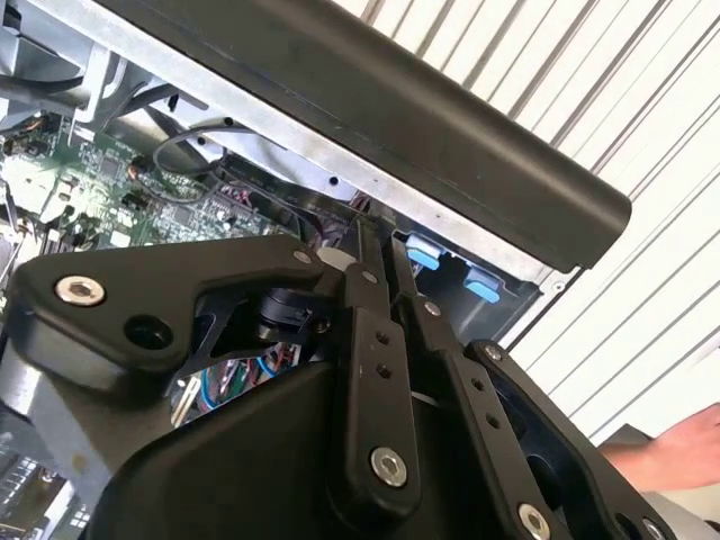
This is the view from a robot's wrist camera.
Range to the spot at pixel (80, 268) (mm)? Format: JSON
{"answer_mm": 73}
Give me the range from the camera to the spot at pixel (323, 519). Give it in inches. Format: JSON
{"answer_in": 2.4}
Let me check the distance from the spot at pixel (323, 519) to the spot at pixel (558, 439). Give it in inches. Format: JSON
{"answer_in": 2.3}
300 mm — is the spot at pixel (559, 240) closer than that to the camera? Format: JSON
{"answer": true}
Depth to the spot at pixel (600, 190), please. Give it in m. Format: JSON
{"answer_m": 0.172}
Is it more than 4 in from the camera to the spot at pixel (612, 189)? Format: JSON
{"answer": true}
